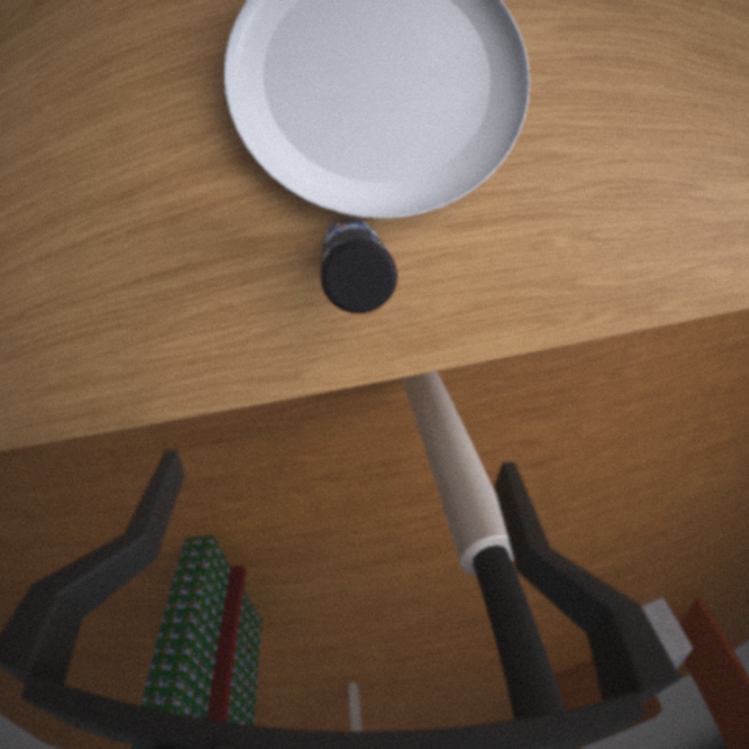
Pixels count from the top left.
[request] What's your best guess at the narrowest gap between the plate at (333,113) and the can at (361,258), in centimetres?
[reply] 0.5
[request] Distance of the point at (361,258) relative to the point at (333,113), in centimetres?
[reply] 17.4
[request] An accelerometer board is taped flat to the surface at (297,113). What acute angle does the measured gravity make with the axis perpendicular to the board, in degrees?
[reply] 0
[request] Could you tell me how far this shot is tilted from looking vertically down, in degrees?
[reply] 27
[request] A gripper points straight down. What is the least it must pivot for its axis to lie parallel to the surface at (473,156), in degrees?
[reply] 69
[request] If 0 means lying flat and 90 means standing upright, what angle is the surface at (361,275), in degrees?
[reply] 0
